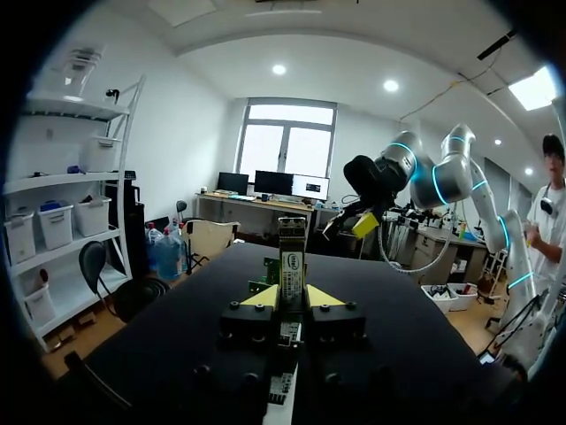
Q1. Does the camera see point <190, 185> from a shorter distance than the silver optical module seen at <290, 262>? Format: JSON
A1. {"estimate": false}

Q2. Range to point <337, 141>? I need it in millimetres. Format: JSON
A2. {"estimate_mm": 2908}

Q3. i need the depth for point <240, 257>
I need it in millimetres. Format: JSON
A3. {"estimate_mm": 602}

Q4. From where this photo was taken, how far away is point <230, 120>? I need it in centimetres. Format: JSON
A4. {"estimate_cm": 314.8}

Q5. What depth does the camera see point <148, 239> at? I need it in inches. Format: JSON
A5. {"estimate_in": 56.5}

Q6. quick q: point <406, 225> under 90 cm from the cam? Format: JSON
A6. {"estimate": false}

